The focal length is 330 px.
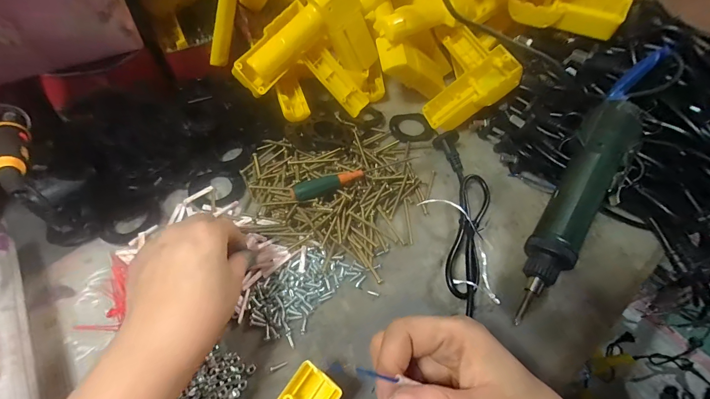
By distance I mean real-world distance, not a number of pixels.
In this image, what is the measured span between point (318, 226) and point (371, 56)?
0.786 ft

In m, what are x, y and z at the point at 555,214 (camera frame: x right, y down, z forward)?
(0.188, 0.014, 0.304)

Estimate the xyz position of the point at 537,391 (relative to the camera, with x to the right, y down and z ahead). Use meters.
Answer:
(0.096, 0.101, 0.171)

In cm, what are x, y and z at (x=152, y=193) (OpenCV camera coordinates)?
(-21.6, -0.7, 34.7)

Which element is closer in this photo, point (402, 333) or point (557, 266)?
point (402, 333)

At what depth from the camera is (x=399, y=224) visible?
34.5cm

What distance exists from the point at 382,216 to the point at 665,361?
1284 millimetres

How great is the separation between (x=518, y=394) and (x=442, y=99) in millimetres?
347

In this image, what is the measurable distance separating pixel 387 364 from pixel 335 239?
0.167 m

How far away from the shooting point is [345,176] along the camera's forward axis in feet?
1.098

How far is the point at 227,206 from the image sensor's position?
0.350 metres

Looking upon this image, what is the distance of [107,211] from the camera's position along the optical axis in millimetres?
332

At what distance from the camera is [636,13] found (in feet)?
1.128

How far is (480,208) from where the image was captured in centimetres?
35.7

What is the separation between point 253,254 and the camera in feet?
0.969

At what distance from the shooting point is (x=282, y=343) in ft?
0.898

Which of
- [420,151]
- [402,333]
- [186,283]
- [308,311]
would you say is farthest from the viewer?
[420,151]

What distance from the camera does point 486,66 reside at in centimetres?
40.1

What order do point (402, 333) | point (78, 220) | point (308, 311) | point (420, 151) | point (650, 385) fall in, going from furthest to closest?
point (650, 385), point (420, 151), point (78, 220), point (308, 311), point (402, 333)

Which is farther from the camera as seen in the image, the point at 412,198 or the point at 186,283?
the point at 412,198

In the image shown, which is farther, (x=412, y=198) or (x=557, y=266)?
(x=412, y=198)

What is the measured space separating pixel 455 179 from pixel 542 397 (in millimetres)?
246

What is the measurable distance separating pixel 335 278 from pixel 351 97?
0.797 feet
